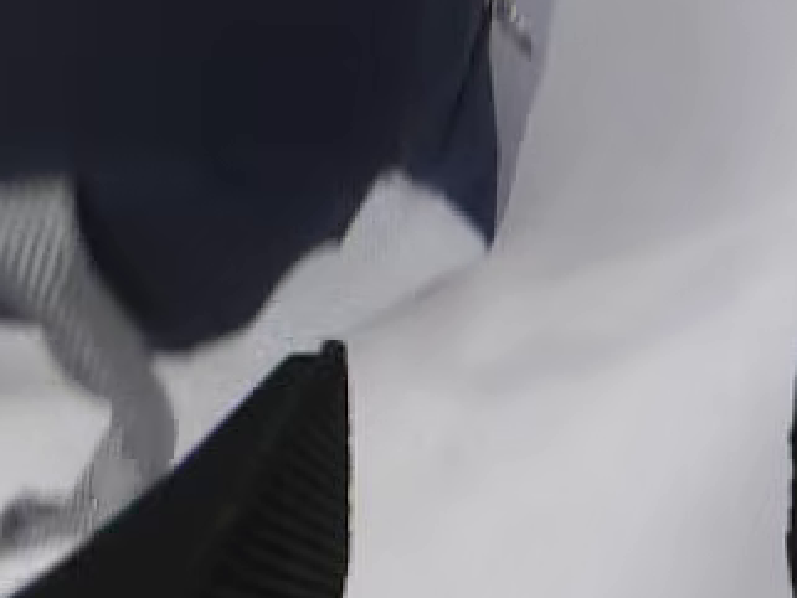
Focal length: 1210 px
Ignoring sideways offset, the bag @ (100, 1) is ahead of the fingertips along the gripper's pointing direction by 6.7 cm.
Relative to the jaws, the side-to-side position of the bag @ (100, 1) is 6.3 cm to the left.
According to the wrist camera, the bag @ (100, 1) sits relative to the claw's center line at 2.5 cm up.
